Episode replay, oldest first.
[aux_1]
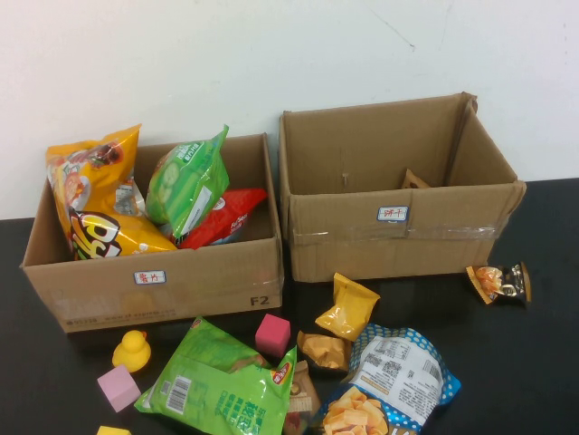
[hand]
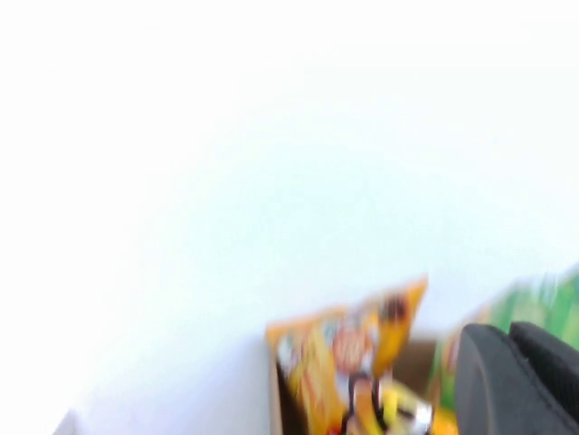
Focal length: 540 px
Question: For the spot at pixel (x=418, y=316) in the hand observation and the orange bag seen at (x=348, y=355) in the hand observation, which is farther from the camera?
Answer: The spot at pixel (x=418, y=316) in the hand observation

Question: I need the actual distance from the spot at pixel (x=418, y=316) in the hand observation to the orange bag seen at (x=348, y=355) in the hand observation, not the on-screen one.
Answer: 19.0 centimeters

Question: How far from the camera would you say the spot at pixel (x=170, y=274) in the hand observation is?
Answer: 59.9 centimeters

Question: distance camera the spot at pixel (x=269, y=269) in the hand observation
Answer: 60.3 centimeters

